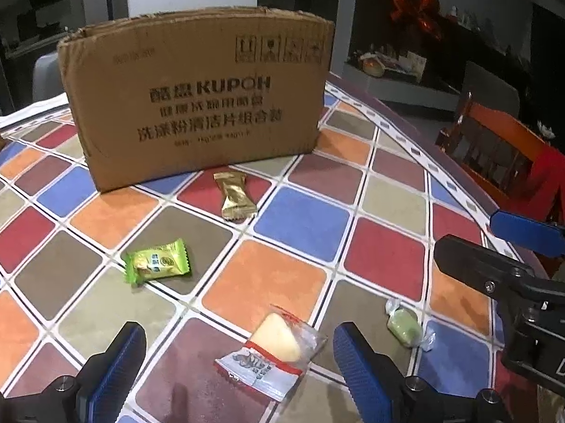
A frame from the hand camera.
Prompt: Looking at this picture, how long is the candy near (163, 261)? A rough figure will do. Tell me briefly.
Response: close to 44 millimetres

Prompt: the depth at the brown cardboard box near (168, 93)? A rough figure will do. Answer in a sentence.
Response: I'd estimate 203 millimetres.

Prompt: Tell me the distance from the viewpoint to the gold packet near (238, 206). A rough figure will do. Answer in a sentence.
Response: The gold packet near (238, 206) sits about 236 millimetres away.

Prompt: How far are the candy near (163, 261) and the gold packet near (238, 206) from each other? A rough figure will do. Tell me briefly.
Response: Approximately 81 millimetres.

